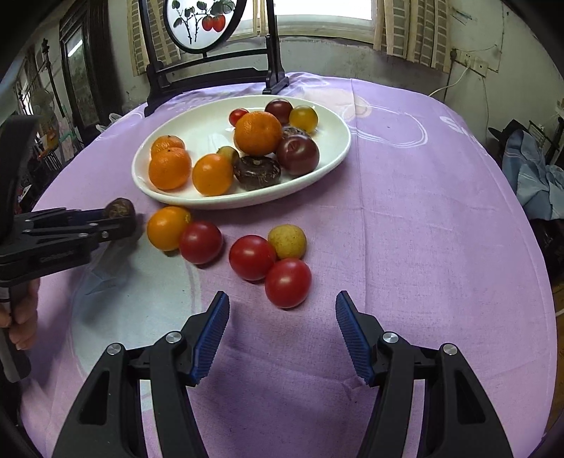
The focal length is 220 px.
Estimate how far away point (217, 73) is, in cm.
38.4
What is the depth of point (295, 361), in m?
0.113
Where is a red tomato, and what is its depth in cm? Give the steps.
Pixel: (251, 255)
Edge pixels: (238, 275), (264, 238)
Size in the image = √((264 − 238)² + (275 − 238)²) = 45 px
Physical size ≈ 2.8 cm
Depth = focal length × physical size / size in the image = 220 × 2.8 / 45 = 13.7 cm
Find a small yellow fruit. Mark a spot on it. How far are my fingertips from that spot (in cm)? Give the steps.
Where the fingertips would meet: pixel (285, 299), depth ≈ 12.9 cm
Small yellow fruit: pixel (288, 240), depth ≈ 14.0 cm
Ahead = object depth − fingertip depth = 14.0 − 12.9 = 1.1 cm
Right of the fingertips ≈ 0.2 cm
Down from the fingertips ≈ -3.6 cm
Straight-line distance = √(ahead² + right² + down²) = √(1.1² + 0.2² + (-3.6)²) = 3.8 cm
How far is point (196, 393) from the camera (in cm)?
10.0
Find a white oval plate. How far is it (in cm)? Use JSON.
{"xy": [204, 128], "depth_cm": 27.7}
